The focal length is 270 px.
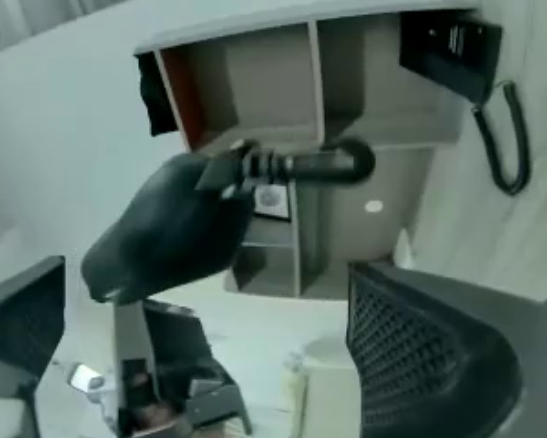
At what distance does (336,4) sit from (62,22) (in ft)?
7.657

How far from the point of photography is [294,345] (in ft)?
5.850

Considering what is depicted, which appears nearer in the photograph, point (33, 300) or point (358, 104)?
point (33, 300)

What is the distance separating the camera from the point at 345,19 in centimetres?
45.5

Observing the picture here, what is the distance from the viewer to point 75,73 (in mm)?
554

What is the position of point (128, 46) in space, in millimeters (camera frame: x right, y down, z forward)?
(-330, -395, 498)

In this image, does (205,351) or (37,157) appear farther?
(37,157)

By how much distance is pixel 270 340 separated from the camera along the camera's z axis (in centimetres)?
176.0

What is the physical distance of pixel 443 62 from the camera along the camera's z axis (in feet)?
1.313

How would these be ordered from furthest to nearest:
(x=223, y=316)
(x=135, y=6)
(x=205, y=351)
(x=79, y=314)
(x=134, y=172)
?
(x=79, y=314) > (x=223, y=316) > (x=134, y=172) > (x=135, y=6) > (x=205, y=351)

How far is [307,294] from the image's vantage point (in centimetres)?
103.2

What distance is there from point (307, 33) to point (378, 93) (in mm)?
207

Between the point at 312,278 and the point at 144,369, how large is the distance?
895mm

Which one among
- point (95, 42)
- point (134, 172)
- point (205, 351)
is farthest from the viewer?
point (134, 172)

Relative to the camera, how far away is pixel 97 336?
2.311m

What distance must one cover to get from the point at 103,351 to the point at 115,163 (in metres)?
2.460

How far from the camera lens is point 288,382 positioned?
145.3 centimetres

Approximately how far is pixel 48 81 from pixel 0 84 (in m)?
0.279

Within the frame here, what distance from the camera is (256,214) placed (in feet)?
2.837

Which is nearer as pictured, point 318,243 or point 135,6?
point 135,6

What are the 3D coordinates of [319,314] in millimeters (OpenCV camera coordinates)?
(227, 457, 1402)

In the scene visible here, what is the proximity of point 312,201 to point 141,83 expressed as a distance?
0.558m

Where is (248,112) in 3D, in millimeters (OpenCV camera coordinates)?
(-51, -248, 622)
